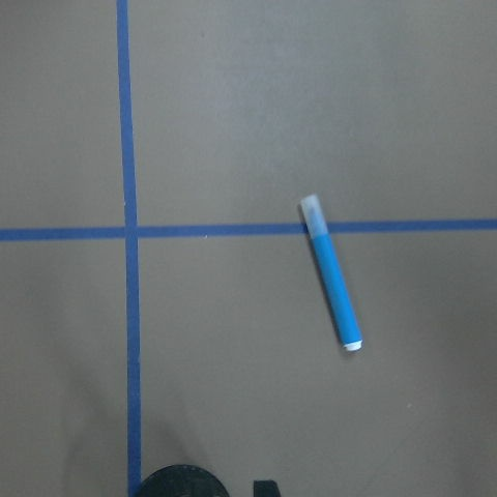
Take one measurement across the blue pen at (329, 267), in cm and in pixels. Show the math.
Real span ≈ 15.2 cm
Endpoints: (307, 197), (355, 350)
Span in the image = √((355 − 307)² + (350 − 197)²) = 160 px
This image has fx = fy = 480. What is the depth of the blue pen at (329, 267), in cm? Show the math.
Depth = focal length × real span ÷ span in the image = 480 × 15.2 ÷ 160 = 45.6 cm
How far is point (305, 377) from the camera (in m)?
0.435
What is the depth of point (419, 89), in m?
0.532
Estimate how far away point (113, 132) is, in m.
0.461
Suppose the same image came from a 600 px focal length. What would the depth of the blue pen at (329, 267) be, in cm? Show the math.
Depth = focal length × real span ÷ span in the image = 600 × 15.2 ÷ 160 = 57.0 cm
